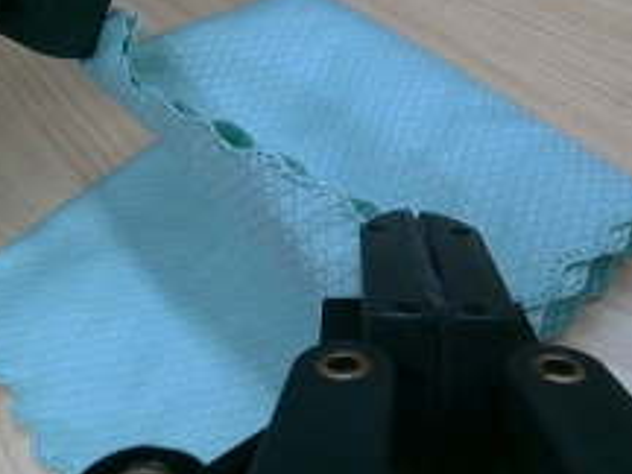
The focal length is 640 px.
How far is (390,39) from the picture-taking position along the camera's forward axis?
176 mm

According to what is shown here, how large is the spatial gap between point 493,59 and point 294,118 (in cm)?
7.0

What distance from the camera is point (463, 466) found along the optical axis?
7.7 cm

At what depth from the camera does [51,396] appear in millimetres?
159

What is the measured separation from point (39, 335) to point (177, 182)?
54 mm

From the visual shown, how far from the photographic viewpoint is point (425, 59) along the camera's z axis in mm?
169

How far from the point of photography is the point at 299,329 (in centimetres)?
14.9

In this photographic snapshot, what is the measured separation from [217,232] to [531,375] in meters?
0.119

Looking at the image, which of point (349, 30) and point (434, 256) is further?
point (349, 30)

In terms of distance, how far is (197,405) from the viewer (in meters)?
0.149

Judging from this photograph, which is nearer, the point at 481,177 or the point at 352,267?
the point at 352,267

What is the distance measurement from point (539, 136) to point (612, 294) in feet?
0.135

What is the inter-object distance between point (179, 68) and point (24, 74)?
9.7 centimetres

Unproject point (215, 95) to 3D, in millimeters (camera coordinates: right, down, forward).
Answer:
(-26, -37, 169)

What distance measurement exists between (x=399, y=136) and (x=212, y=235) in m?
0.058

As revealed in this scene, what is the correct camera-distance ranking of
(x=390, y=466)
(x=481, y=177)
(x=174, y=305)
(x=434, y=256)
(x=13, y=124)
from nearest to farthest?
(x=390, y=466)
(x=434, y=256)
(x=481, y=177)
(x=174, y=305)
(x=13, y=124)

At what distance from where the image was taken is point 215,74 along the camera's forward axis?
0.563ft

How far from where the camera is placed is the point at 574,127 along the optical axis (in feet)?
0.566

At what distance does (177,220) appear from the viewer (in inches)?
7.11

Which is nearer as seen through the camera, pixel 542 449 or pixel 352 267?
pixel 542 449

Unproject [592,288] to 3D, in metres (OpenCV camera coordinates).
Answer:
(0.063, 0.012, 0.140)

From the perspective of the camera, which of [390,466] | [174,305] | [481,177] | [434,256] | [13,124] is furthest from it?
[13,124]

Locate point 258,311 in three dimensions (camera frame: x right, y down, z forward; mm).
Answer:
(-14, 18, 159)
